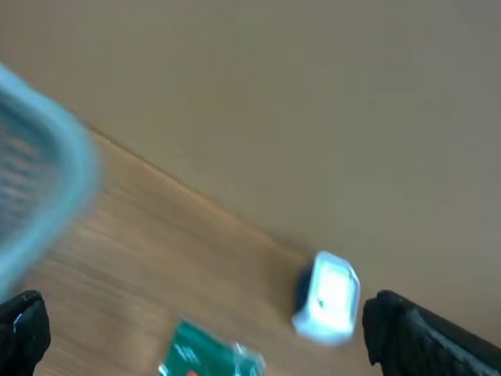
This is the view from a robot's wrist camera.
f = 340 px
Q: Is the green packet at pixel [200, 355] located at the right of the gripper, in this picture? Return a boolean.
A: False
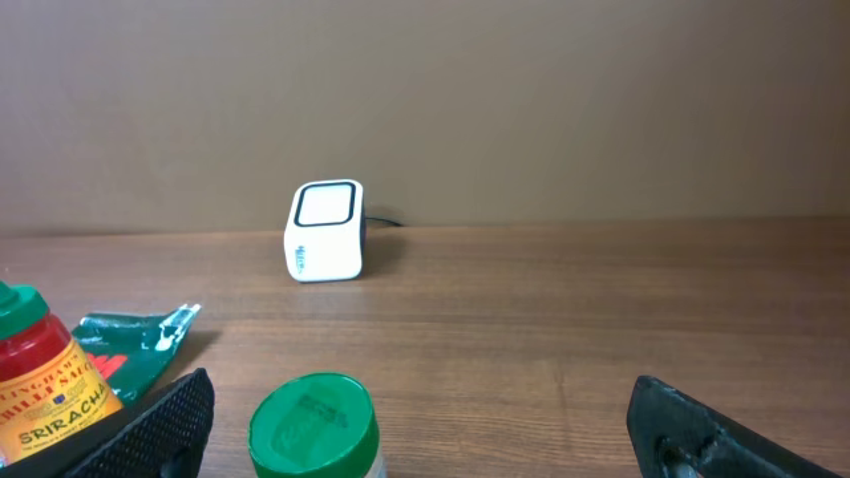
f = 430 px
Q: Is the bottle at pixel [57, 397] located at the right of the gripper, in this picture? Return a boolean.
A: False
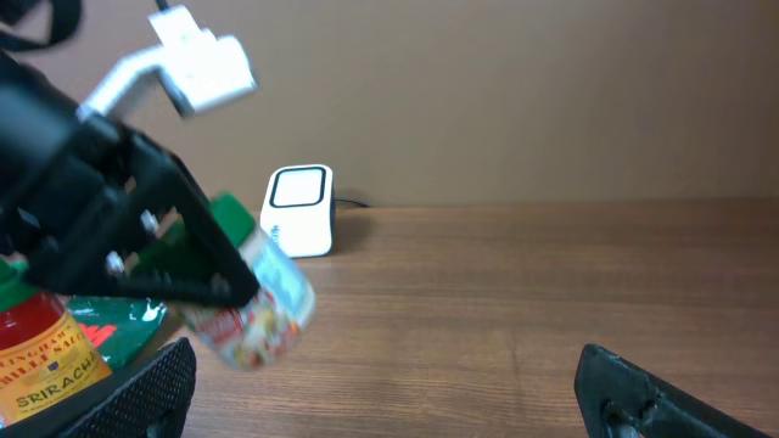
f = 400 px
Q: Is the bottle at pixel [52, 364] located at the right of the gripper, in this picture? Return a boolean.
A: False
